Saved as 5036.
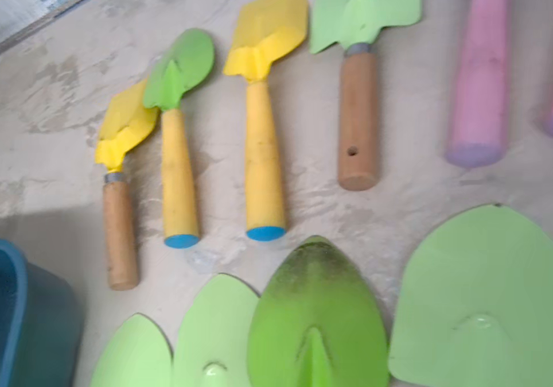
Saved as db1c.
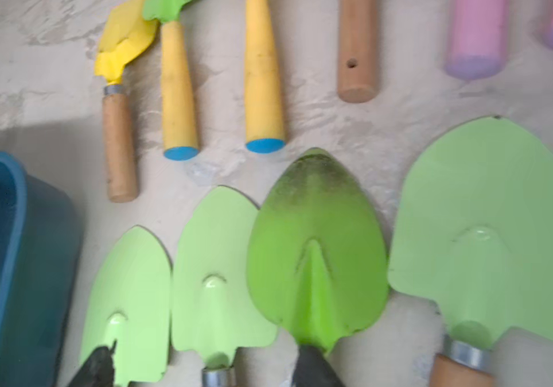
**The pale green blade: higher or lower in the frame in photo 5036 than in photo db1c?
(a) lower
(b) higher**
a

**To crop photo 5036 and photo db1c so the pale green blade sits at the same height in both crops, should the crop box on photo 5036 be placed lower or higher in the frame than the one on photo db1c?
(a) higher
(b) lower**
b

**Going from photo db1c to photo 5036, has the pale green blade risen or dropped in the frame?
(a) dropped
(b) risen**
a

